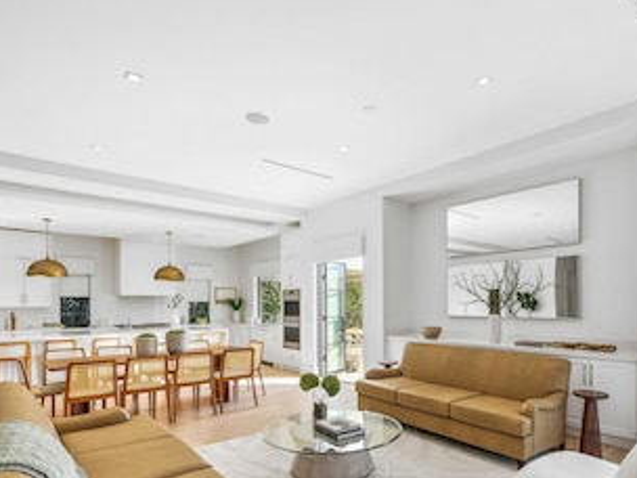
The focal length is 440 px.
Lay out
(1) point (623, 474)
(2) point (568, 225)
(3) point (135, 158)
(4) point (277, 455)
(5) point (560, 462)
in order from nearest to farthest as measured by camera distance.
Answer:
(1) point (623, 474), (5) point (560, 462), (4) point (277, 455), (2) point (568, 225), (3) point (135, 158)

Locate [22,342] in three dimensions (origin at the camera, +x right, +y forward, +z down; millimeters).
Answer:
(-3669, 5919, 1400)

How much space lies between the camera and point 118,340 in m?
6.72

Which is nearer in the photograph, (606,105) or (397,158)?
(606,105)

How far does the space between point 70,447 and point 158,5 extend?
8.68 ft

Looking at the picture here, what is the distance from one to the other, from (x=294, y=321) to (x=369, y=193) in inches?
130

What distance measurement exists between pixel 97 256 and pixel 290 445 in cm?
793

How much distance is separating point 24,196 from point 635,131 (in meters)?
6.83

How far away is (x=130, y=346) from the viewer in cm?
663

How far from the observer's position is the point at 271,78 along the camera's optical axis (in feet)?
11.4

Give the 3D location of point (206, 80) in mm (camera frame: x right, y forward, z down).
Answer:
(-759, 3539, -1085)

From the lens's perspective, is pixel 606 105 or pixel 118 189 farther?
pixel 118 189

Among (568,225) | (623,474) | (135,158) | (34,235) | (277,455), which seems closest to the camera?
(623,474)

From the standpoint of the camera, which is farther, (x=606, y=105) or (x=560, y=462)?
(x=606, y=105)

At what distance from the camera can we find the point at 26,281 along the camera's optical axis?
8577mm

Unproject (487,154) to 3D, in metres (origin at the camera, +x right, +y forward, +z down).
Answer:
(1.86, 4.74, -0.85)

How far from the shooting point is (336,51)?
3086 mm

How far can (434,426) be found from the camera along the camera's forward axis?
12.2 ft

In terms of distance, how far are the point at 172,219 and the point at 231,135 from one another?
3.27 metres

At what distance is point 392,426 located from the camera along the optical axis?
3.12 metres

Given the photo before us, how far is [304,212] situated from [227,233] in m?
1.75

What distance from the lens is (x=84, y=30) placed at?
9.84 ft

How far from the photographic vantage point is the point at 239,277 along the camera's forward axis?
10.8 m
